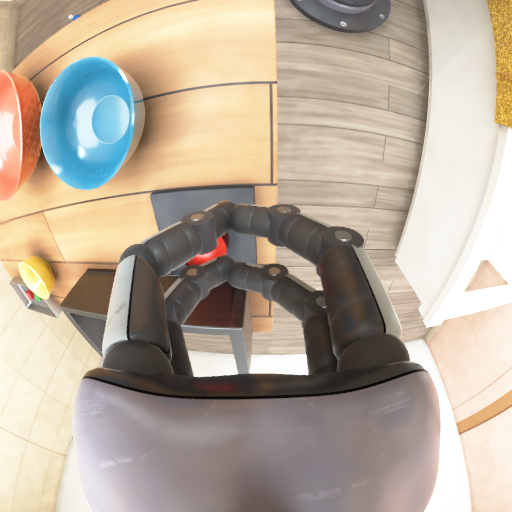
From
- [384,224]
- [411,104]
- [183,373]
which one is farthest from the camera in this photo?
[384,224]

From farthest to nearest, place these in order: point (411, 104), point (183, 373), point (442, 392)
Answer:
point (442, 392)
point (411, 104)
point (183, 373)

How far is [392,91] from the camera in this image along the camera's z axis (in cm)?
67.3

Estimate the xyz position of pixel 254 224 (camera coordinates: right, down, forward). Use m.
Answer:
(-0.001, -0.015, 0.106)

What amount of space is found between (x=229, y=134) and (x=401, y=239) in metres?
1.225

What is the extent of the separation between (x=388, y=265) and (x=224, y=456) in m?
1.505

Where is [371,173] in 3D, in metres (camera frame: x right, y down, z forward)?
(0.567, -0.405, 0.929)

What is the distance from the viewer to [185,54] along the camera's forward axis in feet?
0.391

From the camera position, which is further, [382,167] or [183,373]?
[382,167]

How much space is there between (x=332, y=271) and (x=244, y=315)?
0.474ft

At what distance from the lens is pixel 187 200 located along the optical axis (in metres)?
0.190

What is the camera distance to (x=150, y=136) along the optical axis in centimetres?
16.2

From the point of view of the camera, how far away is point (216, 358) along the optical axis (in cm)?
187.6

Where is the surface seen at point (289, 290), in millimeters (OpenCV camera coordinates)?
(17, 18, 112)

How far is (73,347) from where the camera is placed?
1380 mm

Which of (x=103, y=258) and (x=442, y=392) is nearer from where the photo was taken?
(x=103, y=258)

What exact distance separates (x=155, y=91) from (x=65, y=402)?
7.587ft

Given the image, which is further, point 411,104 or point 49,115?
point 411,104

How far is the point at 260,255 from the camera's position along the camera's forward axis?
23.4 cm

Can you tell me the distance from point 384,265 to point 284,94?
1141 mm

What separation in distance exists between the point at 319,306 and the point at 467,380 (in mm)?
2290

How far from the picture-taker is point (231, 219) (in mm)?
110

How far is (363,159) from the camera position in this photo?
35.15 inches
